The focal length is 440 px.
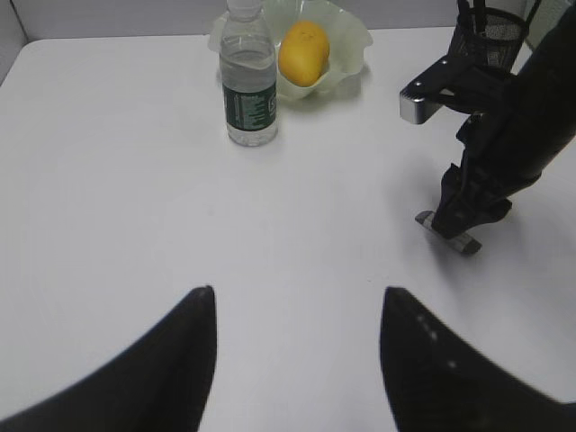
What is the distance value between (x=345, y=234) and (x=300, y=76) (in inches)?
9.04

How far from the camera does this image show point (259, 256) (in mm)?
412

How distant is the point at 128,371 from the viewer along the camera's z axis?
7.8 centimetres

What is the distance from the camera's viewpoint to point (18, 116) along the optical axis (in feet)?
1.793

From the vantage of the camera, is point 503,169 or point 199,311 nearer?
point 199,311

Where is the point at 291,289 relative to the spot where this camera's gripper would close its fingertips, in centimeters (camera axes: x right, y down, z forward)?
(0.0, 4.6, 26.8)

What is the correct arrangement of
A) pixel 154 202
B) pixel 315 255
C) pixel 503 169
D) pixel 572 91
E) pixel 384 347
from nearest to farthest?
pixel 384 347
pixel 572 91
pixel 503 169
pixel 315 255
pixel 154 202

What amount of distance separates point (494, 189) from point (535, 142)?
47mm

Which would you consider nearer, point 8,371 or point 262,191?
point 8,371

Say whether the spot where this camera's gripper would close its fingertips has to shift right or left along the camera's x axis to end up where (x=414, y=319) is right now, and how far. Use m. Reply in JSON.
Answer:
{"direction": "right", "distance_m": 0.025}

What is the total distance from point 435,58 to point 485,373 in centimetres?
65.3

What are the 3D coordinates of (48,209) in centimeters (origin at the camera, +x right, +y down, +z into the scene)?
(-23.9, 0.8, 44.5)

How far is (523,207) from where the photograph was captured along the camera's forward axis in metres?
0.461

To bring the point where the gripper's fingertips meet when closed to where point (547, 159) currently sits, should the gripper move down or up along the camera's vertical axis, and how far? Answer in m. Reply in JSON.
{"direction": "up", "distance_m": 0.060}

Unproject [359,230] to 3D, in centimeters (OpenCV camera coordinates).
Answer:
(7.0, 2.9, 43.5)

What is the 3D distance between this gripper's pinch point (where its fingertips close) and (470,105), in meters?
0.253

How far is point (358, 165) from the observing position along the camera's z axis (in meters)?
0.500

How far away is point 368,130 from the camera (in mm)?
542

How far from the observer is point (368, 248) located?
0.420m

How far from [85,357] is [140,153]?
0.780 feet

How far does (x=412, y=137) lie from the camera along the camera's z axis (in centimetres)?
53.4

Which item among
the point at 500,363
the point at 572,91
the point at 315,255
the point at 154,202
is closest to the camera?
the point at 572,91

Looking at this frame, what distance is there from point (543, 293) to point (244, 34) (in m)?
0.357

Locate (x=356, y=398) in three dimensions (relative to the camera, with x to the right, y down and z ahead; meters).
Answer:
(0.050, 0.145, 0.328)

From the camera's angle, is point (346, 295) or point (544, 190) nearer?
point (346, 295)

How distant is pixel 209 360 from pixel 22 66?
66.2cm

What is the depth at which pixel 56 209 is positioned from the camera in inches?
17.54
